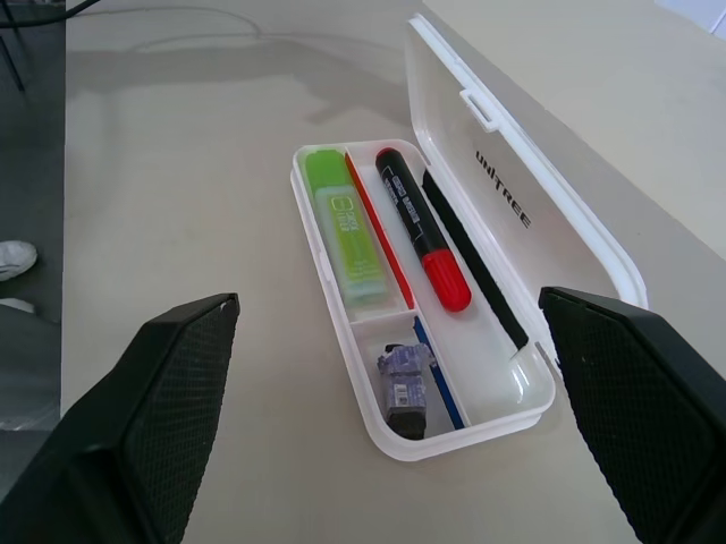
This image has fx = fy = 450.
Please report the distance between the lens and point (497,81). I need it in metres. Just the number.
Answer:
0.413
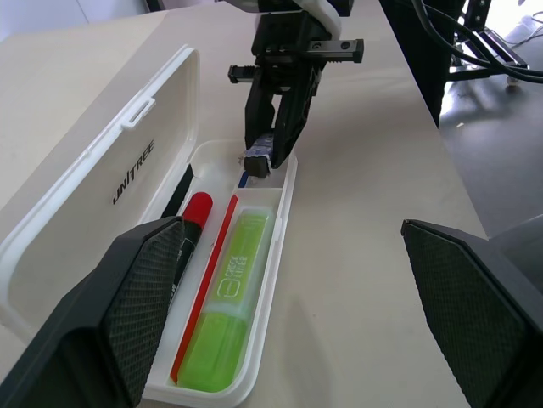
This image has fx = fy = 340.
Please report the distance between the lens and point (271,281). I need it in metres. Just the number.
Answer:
0.186
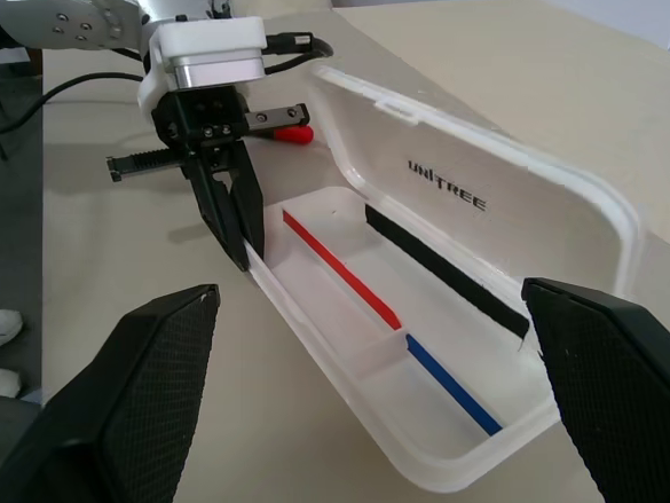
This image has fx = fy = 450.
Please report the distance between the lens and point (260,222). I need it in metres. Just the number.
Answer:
0.268
